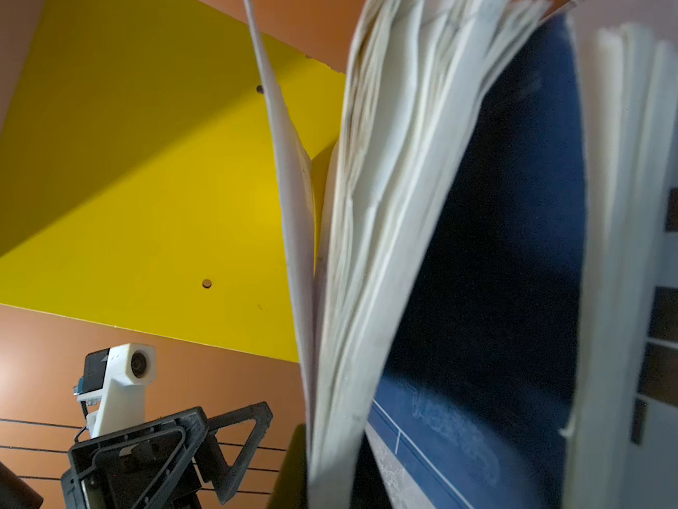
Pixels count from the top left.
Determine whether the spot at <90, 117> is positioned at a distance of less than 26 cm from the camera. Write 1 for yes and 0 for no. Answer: 1
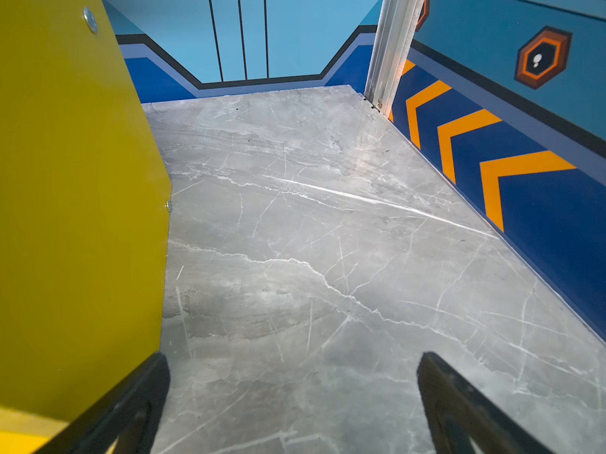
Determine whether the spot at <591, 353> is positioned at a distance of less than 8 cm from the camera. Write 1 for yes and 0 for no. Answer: 0
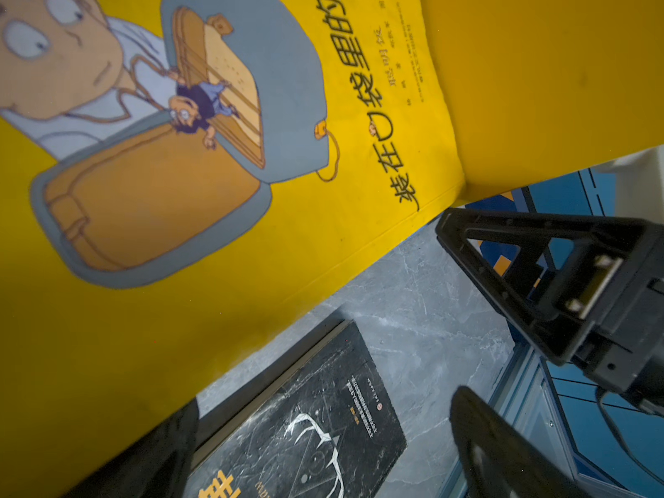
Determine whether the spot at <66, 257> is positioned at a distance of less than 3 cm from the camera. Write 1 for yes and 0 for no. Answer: 0
